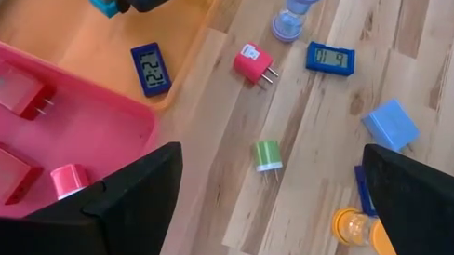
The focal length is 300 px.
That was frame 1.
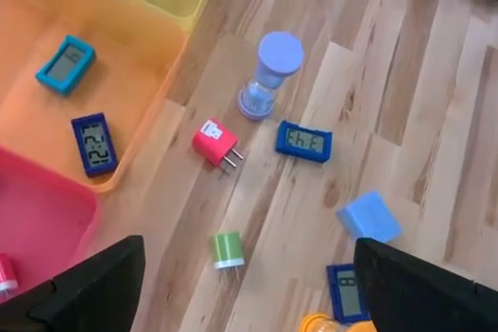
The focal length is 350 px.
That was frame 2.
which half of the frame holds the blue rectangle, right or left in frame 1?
left
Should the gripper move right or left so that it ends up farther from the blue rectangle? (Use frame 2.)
right
